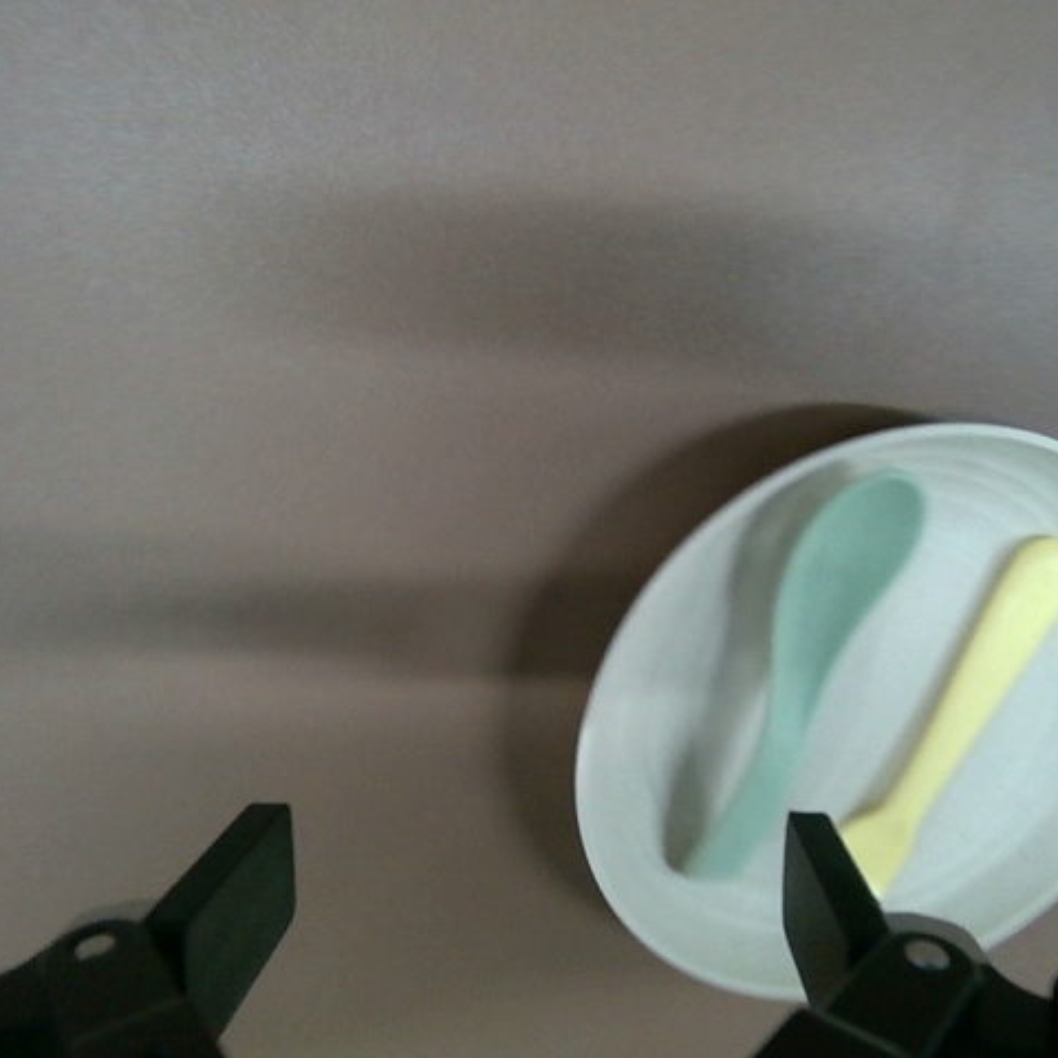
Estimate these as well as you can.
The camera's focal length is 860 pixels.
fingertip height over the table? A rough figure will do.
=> About 9cm
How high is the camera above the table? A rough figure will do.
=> About 22cm
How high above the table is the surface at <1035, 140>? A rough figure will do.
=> About 0cm
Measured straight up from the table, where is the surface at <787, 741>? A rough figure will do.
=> About 2cm
